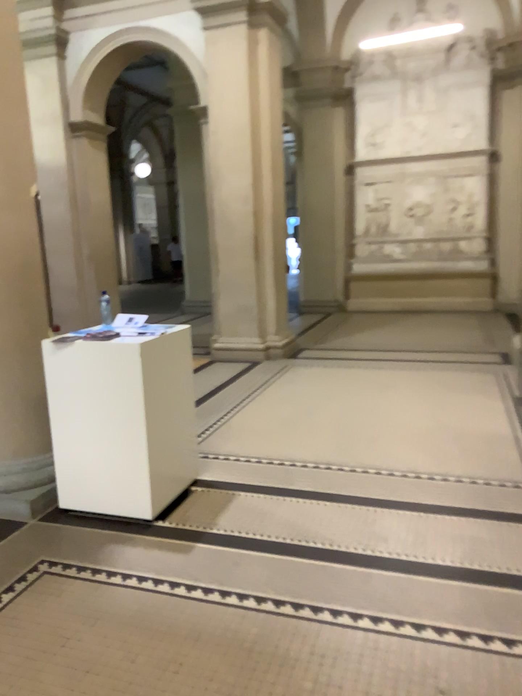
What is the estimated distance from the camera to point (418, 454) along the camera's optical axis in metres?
3.89

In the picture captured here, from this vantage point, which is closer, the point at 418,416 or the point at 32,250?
the point at 32,250

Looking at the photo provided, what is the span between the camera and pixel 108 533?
3.01 meters

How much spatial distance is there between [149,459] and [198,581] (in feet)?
2.42

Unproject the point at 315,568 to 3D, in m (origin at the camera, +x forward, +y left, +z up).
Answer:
(2.62, -0.25, -1.04)

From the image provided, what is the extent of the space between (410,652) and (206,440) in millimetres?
2486

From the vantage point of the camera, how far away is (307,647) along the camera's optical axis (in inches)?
83.1

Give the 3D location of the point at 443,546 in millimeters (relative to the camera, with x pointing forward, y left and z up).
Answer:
(2750, -878, -988)

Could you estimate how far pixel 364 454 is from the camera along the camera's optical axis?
3.93m

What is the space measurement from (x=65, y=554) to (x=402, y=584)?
1.60m

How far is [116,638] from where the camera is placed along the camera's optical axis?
219 cm

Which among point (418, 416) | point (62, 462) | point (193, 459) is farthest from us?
point (418, 416)

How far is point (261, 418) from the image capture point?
15.7ft

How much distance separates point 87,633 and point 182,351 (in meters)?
1.53

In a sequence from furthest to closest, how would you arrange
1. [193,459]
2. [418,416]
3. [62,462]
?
[418,416] > [193,459] > [62,462]

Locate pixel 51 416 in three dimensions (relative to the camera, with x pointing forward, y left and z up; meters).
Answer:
(3.19, 1.16, -0.42)

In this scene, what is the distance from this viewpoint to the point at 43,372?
3162 mm

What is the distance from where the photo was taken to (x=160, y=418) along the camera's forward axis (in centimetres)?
314

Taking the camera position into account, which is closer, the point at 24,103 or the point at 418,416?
the point at 24,103

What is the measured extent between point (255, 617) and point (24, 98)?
3031 millimetres

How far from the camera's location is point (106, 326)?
10.8 ft

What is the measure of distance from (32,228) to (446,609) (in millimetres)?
2837
